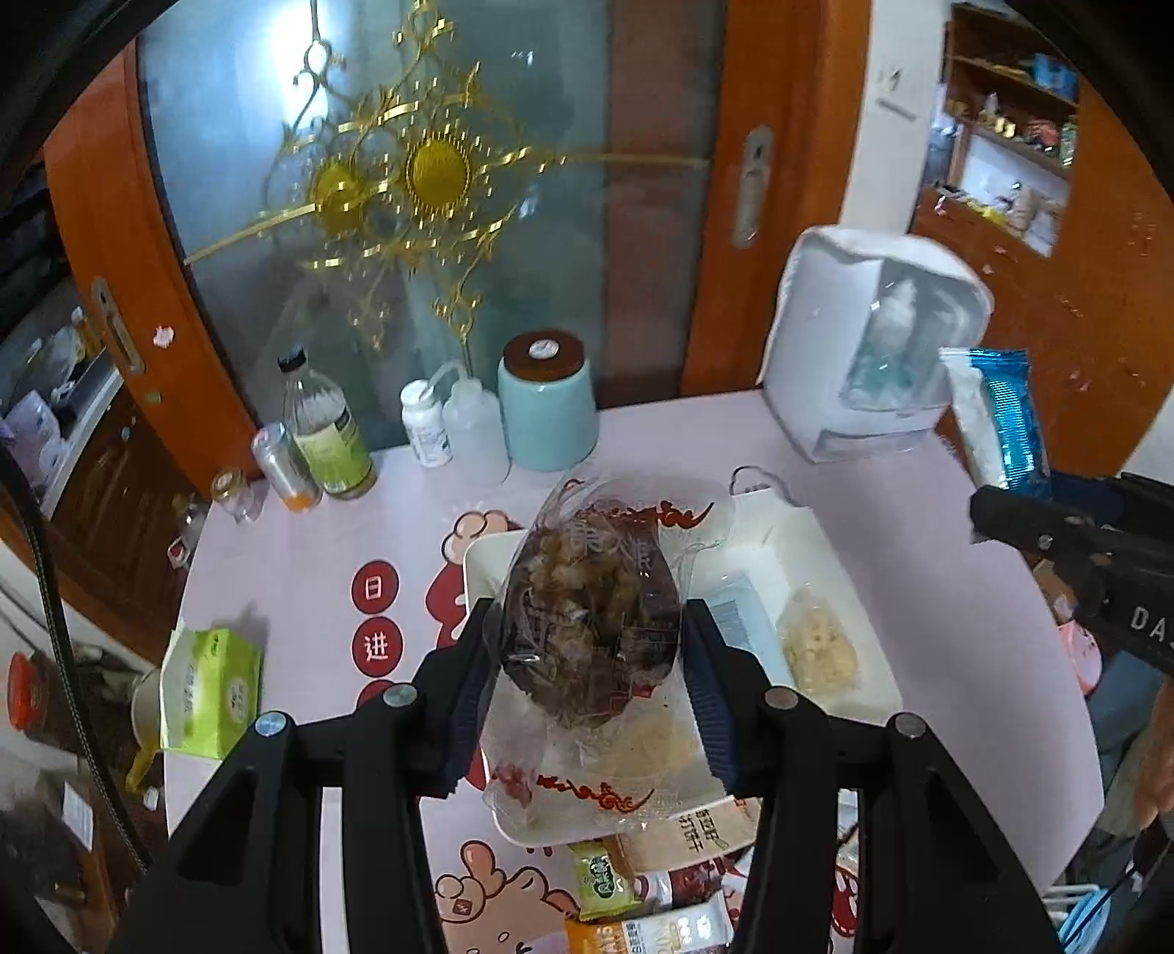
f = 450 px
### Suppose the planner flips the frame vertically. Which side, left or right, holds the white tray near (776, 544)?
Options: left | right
right

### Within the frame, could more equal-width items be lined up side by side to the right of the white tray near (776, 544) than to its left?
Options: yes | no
no

